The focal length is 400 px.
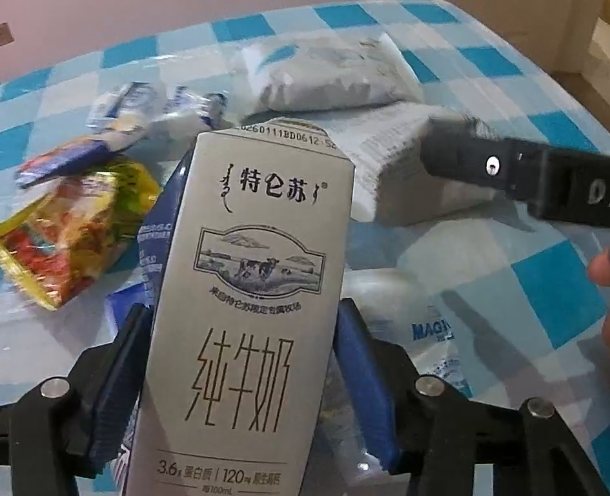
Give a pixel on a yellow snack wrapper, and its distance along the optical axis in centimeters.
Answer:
[75, 234], 16.8 centimeters

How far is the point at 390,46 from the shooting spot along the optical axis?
11.93 inches

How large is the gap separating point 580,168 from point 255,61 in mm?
238

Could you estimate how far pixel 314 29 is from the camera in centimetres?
34.6

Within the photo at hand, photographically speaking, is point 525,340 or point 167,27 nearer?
point 525,340

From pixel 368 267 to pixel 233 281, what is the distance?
10.6 centimetres

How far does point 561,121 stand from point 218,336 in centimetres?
34.1

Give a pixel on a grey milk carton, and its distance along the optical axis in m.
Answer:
[249, 338], 0.106 m

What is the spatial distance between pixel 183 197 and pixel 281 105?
16.8cm

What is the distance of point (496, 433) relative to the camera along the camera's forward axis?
0.07 meters

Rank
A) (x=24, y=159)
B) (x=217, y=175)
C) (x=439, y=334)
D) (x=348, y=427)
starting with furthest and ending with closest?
(x=24, y=159) > (x=439, y=334) > (x=348, y=427) > (x=217, y=175)

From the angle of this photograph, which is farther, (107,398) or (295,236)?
(295,236)

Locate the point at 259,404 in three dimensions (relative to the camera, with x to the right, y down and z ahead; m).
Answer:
(-0.011, 0.043, 0.103)

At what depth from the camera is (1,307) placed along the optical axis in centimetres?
16.9

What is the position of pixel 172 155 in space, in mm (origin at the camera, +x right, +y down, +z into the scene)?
(-84, -58, 238)

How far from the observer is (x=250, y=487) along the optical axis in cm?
9.9

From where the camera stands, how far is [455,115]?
20.5 centimetres

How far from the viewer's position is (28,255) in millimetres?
169

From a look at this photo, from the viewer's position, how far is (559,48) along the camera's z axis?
1.27 m
